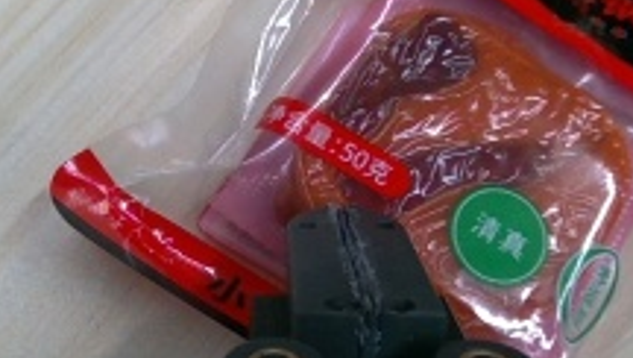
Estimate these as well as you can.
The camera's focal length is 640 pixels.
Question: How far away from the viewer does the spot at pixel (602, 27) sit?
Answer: Around 14.4 centimeters.

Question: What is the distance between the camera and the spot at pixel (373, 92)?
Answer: I'd say 11.6 centimeters.

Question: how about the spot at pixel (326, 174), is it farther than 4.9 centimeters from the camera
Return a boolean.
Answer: True

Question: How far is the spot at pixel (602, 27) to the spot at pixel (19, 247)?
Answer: Best guess: 13.1 centimeters.

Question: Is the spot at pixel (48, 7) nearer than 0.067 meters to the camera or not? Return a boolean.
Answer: False

